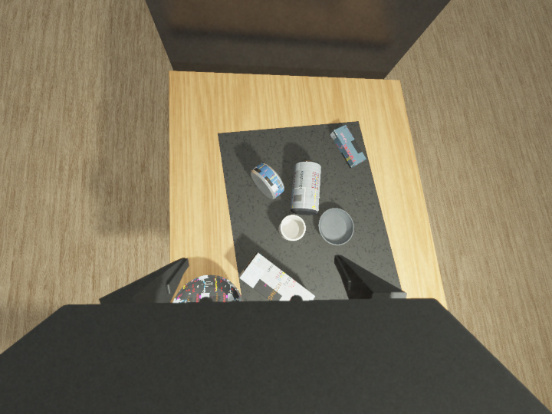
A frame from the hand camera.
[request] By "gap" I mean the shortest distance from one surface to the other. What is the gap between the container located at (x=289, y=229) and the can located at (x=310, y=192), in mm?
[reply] 10 mm.
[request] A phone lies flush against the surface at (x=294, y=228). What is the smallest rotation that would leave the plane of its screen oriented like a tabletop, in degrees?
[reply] 2°.
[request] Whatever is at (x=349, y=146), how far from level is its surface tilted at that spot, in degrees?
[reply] 0°.
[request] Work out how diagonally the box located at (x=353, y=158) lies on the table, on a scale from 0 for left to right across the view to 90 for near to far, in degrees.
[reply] 61°.
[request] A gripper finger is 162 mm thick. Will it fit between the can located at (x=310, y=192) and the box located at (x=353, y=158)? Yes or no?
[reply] No.
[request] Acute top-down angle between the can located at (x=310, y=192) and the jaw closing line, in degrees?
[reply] 83°.
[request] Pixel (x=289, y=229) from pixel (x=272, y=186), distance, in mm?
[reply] 125 mm.
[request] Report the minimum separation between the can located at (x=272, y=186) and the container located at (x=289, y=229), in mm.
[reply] 50 mm.
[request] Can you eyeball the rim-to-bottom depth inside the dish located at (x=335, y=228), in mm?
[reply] 16 mm.
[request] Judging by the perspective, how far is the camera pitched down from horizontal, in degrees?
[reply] 77°.
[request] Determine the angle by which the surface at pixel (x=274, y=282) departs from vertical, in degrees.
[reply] 90°.
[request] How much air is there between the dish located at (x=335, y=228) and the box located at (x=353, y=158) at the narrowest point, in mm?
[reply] 126 mm.
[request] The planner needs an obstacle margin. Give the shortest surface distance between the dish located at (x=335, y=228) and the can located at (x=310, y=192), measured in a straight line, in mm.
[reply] 16 mm.
